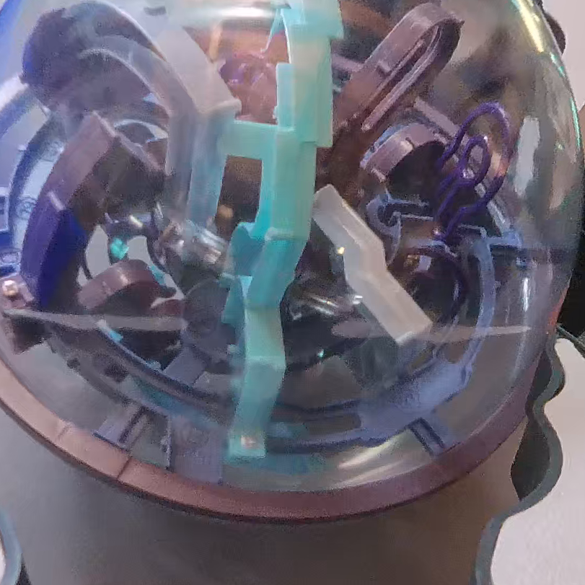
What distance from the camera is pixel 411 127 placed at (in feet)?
0.36

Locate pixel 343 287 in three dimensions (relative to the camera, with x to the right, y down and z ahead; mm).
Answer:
(9, 0, 104)

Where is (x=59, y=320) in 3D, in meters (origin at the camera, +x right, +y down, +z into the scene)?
(-0.043, 0.006, 0.104)

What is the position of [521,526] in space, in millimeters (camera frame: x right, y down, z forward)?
(30, 32, 77)

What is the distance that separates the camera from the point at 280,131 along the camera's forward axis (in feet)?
0.31

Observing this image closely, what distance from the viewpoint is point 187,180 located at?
100mm

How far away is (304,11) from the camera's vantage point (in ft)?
0.34

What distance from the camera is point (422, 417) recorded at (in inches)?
4.37

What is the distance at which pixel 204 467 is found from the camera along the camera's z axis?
10.3cm

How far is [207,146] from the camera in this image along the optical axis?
98mm

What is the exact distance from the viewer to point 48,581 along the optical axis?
15.1cm

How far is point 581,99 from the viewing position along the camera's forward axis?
7.39 inches
